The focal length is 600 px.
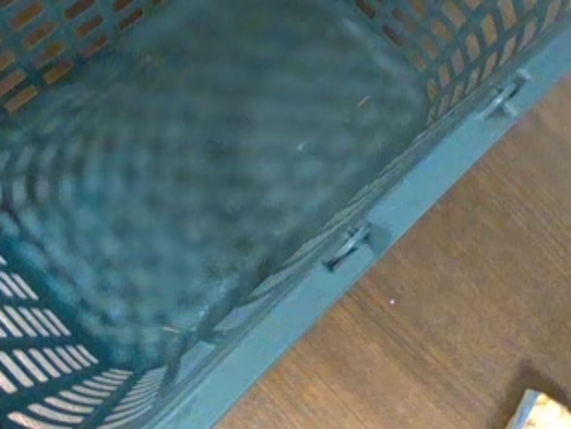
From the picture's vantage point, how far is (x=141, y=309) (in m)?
0.469

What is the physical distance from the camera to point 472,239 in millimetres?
544

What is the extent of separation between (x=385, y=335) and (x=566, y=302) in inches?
6.97

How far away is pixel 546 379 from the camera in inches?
20.36

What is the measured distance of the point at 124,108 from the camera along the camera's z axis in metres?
0.506

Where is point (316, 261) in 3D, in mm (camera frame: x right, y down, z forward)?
(12, 18, 228)

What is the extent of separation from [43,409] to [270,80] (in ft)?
1.113

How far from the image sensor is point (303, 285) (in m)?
0.225

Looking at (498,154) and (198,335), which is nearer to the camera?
(198,335)

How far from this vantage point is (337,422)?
48.9 cm

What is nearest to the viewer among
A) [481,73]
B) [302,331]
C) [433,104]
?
[302,331]

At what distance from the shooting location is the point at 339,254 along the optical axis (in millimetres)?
229

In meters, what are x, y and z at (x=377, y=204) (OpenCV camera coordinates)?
(0.038, -0.004, 0.245)

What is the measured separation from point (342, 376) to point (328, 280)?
295mm

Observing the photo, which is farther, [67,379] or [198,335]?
[198,335]

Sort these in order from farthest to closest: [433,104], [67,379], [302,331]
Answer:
[433,104] → [67,379] → [302,331]

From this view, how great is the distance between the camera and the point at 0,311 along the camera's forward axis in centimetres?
33.7

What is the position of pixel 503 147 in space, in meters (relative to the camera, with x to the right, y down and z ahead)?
(0.211, -0.065, 0.572)

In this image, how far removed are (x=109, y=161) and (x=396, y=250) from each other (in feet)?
0.836

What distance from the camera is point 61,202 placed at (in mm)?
482

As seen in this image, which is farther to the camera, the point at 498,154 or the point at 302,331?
the point at 498,154

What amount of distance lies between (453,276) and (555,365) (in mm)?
121

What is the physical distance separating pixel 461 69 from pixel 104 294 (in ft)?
1.097
